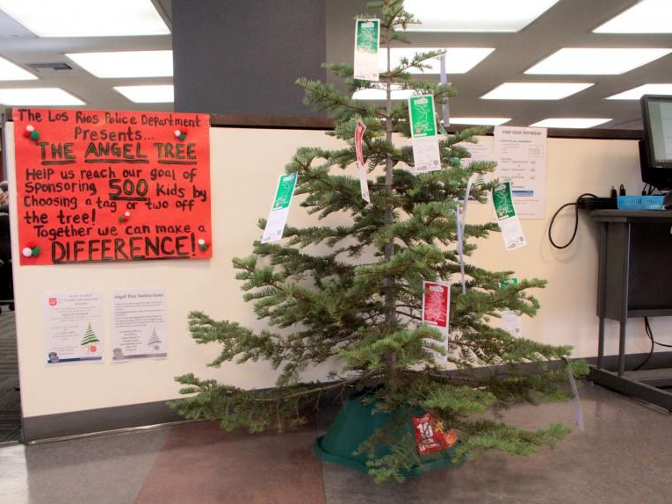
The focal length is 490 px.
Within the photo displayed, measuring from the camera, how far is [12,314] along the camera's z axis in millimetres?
4109

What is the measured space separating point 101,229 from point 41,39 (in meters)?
3.98

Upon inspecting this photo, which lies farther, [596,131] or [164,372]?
[596,131]

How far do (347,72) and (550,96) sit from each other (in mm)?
6881

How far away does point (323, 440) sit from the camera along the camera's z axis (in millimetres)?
1491

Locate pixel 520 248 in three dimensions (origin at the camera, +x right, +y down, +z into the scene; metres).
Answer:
(0.75, -0.01, 2.04)

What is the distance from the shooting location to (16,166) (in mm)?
1443

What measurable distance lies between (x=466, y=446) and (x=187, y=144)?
48.0 inches

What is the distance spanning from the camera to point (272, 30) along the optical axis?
229 centimetres

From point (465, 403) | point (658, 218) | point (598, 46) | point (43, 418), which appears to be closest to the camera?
point (465, 403)

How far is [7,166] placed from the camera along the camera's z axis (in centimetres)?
144

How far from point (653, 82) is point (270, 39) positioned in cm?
609

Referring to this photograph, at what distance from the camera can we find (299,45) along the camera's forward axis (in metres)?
2.30

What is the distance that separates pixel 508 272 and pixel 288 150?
33.6 inches

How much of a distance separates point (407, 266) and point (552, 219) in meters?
1.26

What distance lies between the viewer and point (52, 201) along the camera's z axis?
1.48m

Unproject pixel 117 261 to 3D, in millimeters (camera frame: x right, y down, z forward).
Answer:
(-710, 30, 1557)

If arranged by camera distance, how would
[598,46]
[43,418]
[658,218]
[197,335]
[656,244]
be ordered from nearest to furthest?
[197,335] < [43,418] < [658,218] < [656,244] < [598,46]

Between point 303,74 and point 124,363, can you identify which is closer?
point 124,363

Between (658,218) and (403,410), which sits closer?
(403,410)

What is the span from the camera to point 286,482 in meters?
1.29

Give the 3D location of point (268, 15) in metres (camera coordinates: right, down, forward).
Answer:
(-0.32, -1.11, 2.28)

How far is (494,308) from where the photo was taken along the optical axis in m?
1.19
